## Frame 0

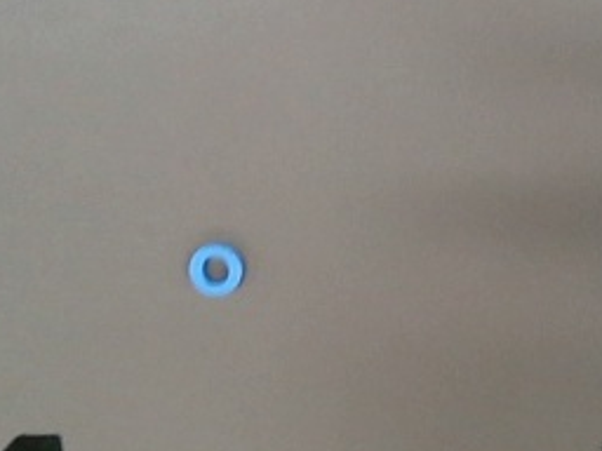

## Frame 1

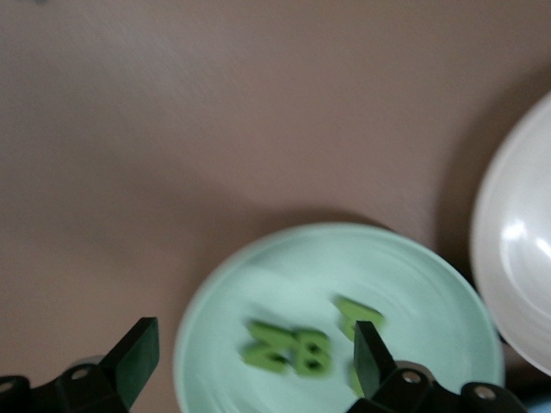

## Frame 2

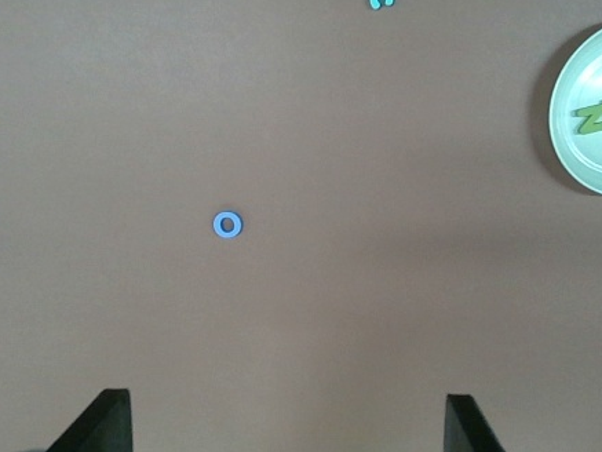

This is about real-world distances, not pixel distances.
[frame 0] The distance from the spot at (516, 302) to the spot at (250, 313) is 167mm.
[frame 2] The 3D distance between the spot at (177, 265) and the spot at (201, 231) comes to 54mm.
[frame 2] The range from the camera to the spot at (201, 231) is 651mm.
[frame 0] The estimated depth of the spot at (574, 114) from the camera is 533mm.
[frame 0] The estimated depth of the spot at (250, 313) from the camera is 588mm.
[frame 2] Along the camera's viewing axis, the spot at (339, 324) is 673mm out.
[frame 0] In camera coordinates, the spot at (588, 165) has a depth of 541mm.
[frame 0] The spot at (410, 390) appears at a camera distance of 593mm.
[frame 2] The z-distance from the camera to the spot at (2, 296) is 685mm.
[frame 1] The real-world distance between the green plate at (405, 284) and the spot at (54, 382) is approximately 184mm.
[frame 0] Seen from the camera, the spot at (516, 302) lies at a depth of 570mm.
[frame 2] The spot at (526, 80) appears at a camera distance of 590mm.
